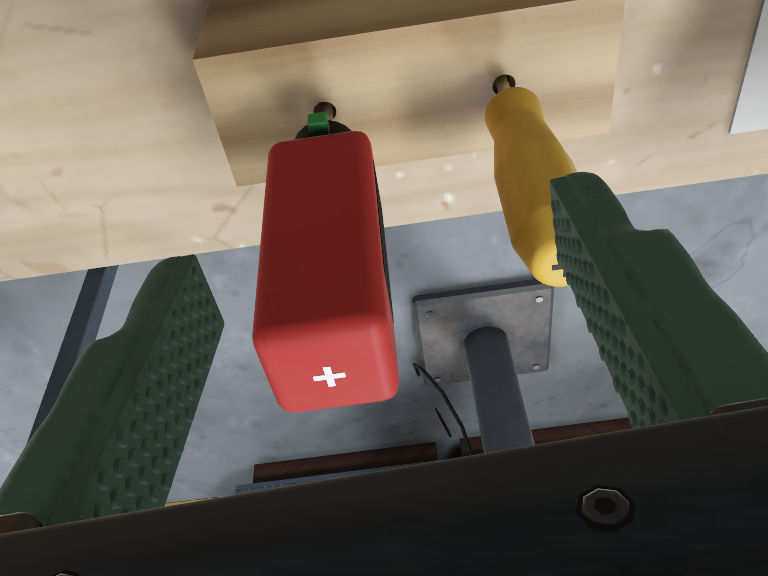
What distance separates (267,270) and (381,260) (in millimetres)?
37

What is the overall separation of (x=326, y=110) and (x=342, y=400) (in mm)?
153

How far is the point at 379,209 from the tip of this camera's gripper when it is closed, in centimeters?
10.6

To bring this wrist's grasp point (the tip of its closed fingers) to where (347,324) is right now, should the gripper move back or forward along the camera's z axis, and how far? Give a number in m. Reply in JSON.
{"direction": "forward", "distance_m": 0.049}

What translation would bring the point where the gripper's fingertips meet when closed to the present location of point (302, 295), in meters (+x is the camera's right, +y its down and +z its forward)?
(-0.024, 0.010, 0.058)

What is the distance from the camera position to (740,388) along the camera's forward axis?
8.2cm

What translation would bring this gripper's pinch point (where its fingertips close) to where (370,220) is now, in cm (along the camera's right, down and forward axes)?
(-0.3, -1.6, 8.1)

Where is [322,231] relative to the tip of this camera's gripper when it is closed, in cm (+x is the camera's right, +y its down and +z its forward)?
(-1.9, -1.2, 7.8)

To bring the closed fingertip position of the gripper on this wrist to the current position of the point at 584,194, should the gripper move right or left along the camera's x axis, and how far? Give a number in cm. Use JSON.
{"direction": "right", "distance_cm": 4.0}

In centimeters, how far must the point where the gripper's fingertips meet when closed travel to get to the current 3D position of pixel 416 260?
151.8

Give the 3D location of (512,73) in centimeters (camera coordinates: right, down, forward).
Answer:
(5.9, -9.9, 31.5)

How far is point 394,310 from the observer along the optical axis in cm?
178.9

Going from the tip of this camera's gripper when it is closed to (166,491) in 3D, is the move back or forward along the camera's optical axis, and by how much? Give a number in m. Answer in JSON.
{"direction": "back", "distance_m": 0.035}

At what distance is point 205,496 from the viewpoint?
240.6 centimetres

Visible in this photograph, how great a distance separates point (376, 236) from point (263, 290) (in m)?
0.042

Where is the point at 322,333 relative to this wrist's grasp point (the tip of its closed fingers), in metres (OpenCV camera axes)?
(-0.017, 0.021, 0.049)

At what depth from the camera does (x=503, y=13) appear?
0.295 metres

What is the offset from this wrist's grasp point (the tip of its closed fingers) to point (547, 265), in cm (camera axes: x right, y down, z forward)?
(5.6, 0.0, 7.6)

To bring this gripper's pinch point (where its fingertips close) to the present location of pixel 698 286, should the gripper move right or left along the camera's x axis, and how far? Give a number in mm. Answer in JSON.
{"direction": "right", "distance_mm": 48}

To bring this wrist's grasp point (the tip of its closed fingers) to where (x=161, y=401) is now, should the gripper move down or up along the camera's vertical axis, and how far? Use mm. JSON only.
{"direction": "down", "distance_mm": 28}
